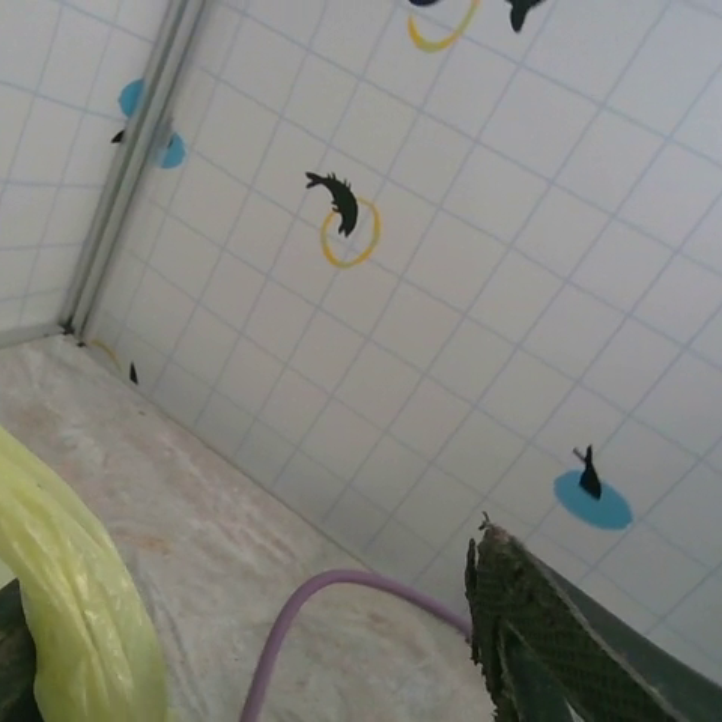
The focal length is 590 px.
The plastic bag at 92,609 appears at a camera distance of 3.3 inches.
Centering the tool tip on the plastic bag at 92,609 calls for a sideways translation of 1.1 inches left.
